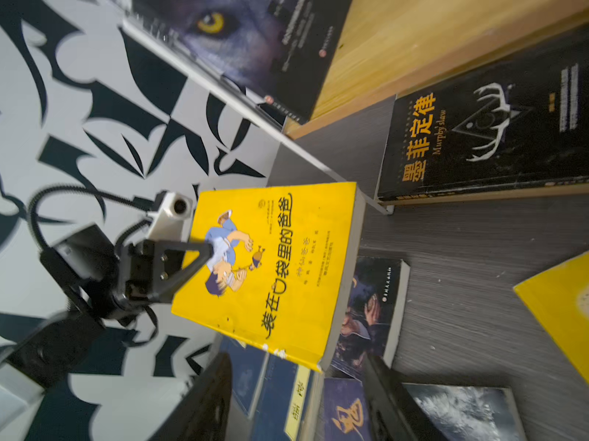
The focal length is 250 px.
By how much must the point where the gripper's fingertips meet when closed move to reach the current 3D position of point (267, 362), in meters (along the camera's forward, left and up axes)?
(0.365, 0.050, -0.196)

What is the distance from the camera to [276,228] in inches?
9.89

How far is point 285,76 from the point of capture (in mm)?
223

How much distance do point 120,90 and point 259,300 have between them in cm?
62.6

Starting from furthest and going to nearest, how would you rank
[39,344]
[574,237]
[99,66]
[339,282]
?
[99,66] > [39,344] > [574,237] > [339,282]

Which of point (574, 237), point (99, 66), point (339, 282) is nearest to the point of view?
point (339, 282)

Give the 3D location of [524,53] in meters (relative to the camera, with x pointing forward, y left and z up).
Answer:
(0.254, -0.236, 0.160)

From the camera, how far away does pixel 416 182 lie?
0.302 m

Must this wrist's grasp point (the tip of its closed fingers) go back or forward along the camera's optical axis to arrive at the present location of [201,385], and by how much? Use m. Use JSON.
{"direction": "back", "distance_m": 0.020}

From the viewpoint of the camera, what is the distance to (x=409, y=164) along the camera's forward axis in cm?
31.8

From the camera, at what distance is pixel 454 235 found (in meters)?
0.296

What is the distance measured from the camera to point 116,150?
0.583 meters

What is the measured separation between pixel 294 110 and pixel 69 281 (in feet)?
1.099

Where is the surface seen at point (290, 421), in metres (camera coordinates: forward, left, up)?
(0.371, 0.006, -0.285)

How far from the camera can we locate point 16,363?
26.9 centimetres

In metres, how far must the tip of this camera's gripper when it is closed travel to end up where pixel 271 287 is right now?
0.135

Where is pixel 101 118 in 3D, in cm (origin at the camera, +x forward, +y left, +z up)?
(56.5, 43.5, 21.7)

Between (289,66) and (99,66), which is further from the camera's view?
(99,66)

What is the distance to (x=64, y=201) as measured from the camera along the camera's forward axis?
1.739 feet

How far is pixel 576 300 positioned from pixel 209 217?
35.7cm

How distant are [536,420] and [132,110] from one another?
81.4 cm

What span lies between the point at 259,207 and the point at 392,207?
210 millimetres

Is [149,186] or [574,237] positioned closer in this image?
[574,237]

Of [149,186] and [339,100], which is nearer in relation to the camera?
[339,100]

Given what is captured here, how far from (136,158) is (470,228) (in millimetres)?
686

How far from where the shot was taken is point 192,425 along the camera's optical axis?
6.1cm

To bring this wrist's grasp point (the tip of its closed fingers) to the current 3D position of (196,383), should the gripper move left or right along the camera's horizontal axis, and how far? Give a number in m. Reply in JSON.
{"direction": "left", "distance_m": 0.029}
